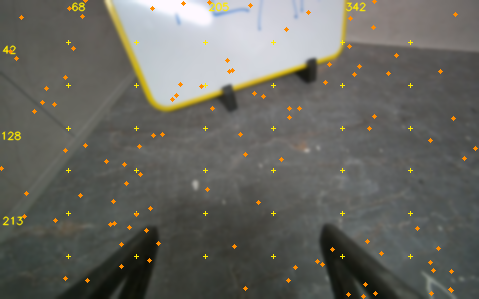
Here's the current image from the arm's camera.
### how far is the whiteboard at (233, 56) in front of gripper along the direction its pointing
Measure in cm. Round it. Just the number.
17

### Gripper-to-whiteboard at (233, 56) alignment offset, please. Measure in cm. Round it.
1 left / 8 up

